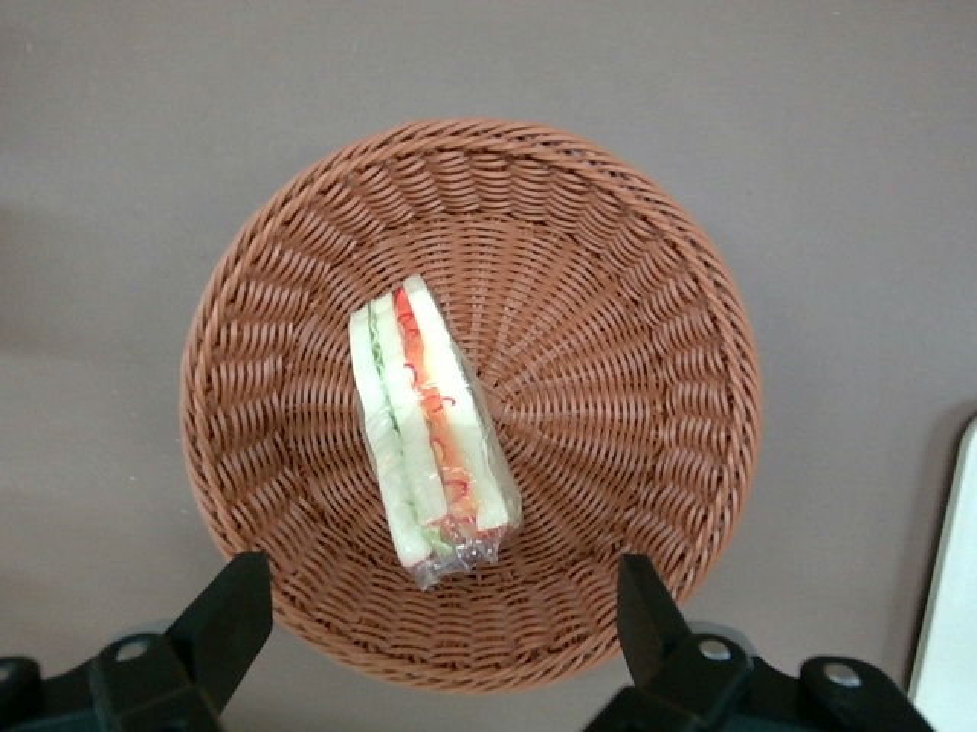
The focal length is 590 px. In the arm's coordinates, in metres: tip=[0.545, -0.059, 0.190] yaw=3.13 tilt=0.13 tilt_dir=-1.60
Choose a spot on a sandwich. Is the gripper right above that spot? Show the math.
Sandwich: pixel (429, 435)
Spot straight below the gripper: (460, 499)
Offset right in the image ≈ -0.013 m
Offset up in the image ≈ 0.023 m
Image right, in the arm's axes = (cos(yaw), sin(yaw)) = (cos(3.13), sin(3.13)) = (-1.000, 0.012)
Image up, in the arm's axes = (-sin(yaw), cos(yaw)) = (-0.012, -1.000)
Move = offset right · image right + offset up · image up = -0.013 · (-1.000, 0.012) + 0.023 · (-0.012, -1.000) = (0.013, -0.023) m
New position = tip + move = (0.545, -0.059) + (0.013, -0.023) = (0.558, -0.082) m
Length of the move = √(0.013² + (-0.023)²) = 0.026 m
Lined up (within 0.02 m)? 0.026 ≥ 0.02, so no
